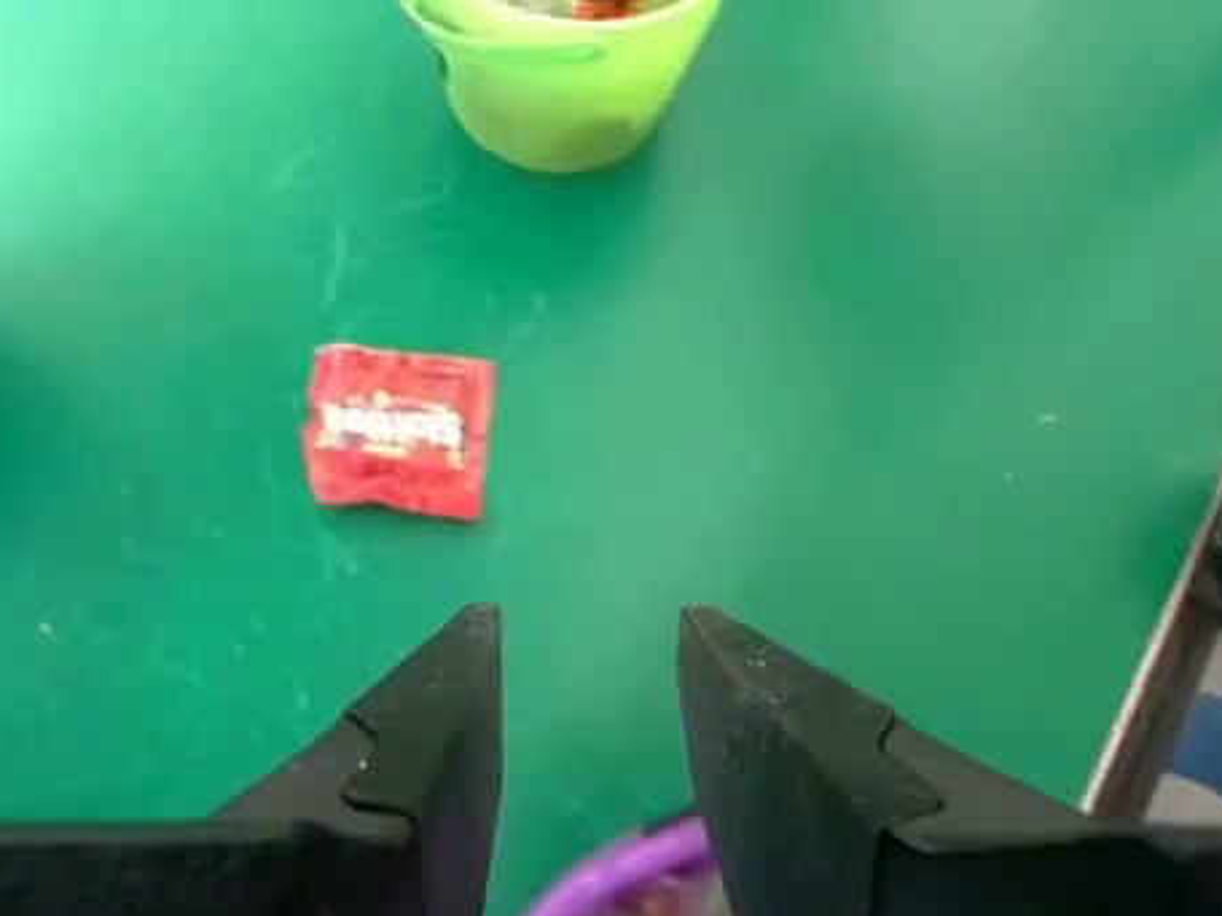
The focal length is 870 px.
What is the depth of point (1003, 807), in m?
0.060
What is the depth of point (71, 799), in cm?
34.8
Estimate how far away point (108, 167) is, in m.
0.410
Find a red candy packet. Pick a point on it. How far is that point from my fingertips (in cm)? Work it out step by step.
Where the fingertips would meet: at (596, 644), depth ≈ 11.0 cm
Red candy packet: at (396, 431), depth ≈ 37.5 cm
Forward = object depth - fingertip depth = 37.5 - 11.0 = 26.5 cm
Right of the fingertips ≈ -6.1 cm
Down from the fingertips ≈ -4.5 cm
Straight-line distance = sqrt(forward^2 + right^2 + down^2) = sqrt(26.5^2 + (-6.1)^2 + (-4.5)^2) = 27.6 cm
